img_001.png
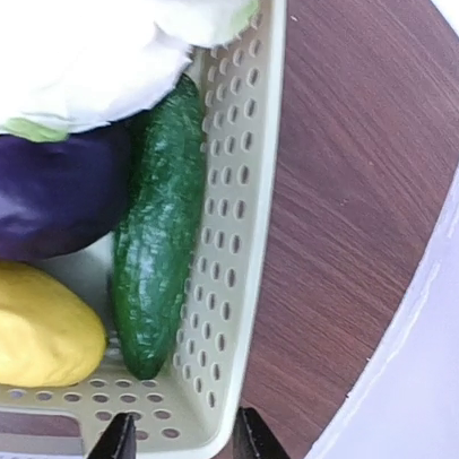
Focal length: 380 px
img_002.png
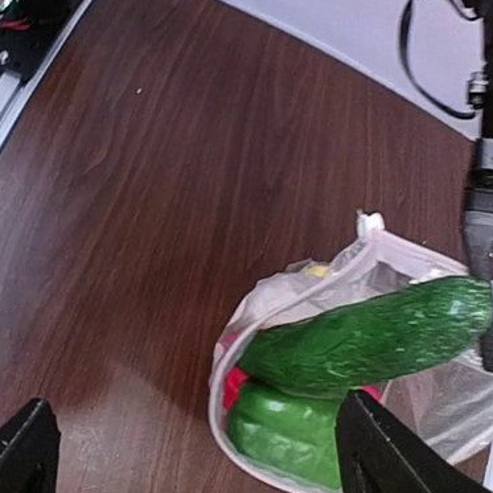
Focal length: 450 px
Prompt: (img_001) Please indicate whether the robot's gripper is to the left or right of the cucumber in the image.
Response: right

